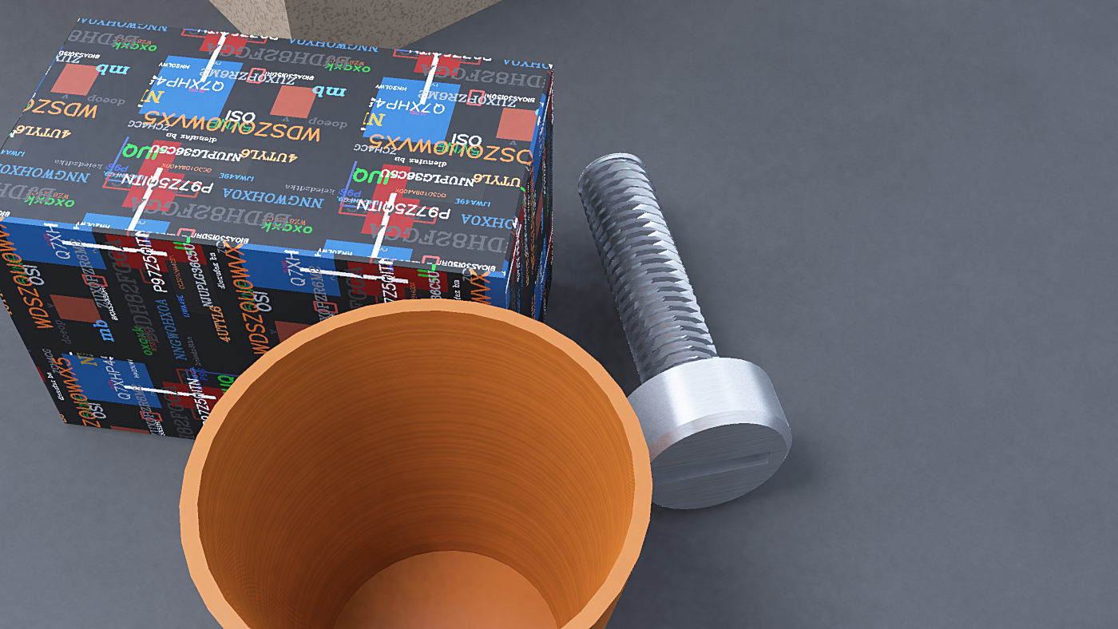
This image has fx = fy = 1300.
Query: Give me the range from the camera to the bolt at (693,399). Report lengths in cm. Round it. Format: JSON
Result: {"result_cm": 28}
Query: Depth estimate for the box at (255,205), please. Report lengths in cm. Round it. Format: JSON
Result: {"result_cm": 27}
Query: Which sits in front relative to the camera, pixel (407,135) or pixel (184,492)? Format: JSON
Result: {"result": "pixel (184,492)"}
Query: From where this photo was taken, how far away is pixel (266,425)? Report lengths in cm. Round it. Format: JSON
Result: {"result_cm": 24}
Query: Checking: how far is the box at (255,205) from pixel (266,425)? Report lengths in cm. Round it. Format: JSON
Result: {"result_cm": 5}
